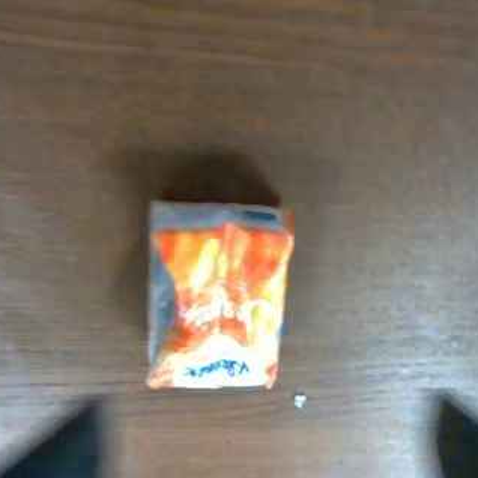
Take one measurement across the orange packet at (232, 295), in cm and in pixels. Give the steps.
True span ≈ 5.1 cm
Opposite edges: (149, 294), (283, 296)
Span in the image = √((283 − 149)² + (296 − 294)²) = 134 px
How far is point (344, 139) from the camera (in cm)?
18.3
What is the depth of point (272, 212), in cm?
18.4
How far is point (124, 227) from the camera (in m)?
0.19
